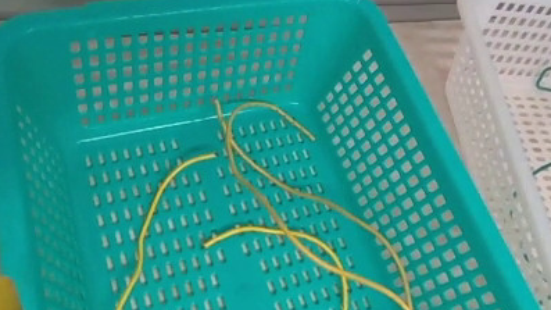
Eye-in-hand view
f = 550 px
If arms enter from the left and right edges of the photo and the nearer arm always does the grasp, should the left arm take the teal basket at (36, 49)? yes
Which side of the teal basket at (36, 49) do I nudge, right or left, so it ends up farther from the middle of the image? right
